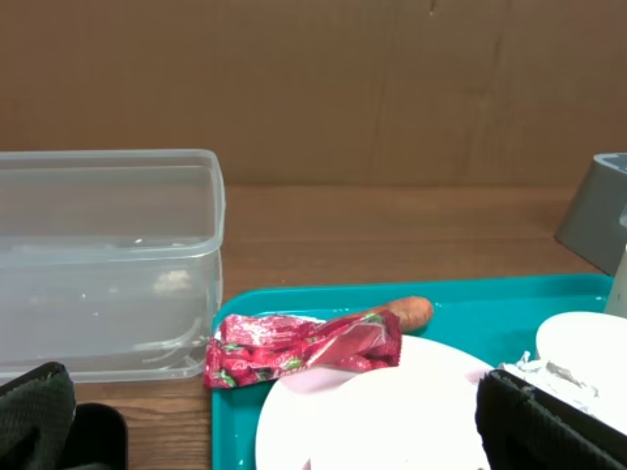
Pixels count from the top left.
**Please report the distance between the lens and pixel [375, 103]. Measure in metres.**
0.583 m or so.

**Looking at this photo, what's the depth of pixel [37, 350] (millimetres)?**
Roughly 278 mm.

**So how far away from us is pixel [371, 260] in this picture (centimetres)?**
Maybe 46.0 cm.

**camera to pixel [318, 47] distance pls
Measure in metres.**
0.534 m.

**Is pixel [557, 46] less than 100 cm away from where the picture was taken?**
Yes.

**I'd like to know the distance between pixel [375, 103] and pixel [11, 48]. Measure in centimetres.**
Close to 46.2 cm.

